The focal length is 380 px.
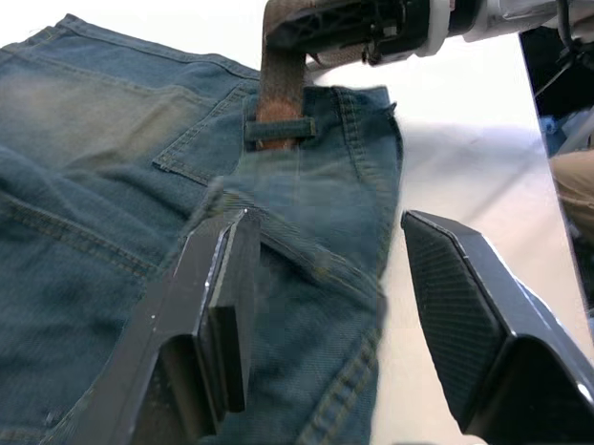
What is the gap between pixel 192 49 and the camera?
0.367 meters

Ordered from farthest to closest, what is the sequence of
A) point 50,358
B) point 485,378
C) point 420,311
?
point 50,358
point 420,311
point 485,378

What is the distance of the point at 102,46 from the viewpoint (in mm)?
351

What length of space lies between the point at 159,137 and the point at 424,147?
0.645 ft

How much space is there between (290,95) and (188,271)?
0.235m

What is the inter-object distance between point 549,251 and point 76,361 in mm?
261

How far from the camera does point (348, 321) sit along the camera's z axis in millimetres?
175

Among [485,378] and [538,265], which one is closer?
[485,378]

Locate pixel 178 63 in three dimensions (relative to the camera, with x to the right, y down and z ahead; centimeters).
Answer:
(-11.0, -14.7, 34.2)

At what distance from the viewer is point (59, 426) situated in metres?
0.139

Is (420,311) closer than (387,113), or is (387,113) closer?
(420,311)

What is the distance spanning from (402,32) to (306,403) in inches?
9.21

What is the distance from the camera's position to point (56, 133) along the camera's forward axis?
0.266 meters

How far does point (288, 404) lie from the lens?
0.151 metres

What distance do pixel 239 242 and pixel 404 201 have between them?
187 mm

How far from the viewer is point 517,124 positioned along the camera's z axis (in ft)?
1.039

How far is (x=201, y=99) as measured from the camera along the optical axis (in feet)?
0.988

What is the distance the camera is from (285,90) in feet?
0.906

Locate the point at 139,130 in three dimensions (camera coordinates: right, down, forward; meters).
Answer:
(-0.115, -0.068, 0.272)

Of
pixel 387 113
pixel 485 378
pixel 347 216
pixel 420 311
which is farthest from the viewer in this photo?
pixel 387 113

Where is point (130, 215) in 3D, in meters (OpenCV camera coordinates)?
(-0.093, -0.004, 0.207)

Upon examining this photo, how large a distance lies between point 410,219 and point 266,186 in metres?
0.148

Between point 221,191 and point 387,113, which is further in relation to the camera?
point 387,113
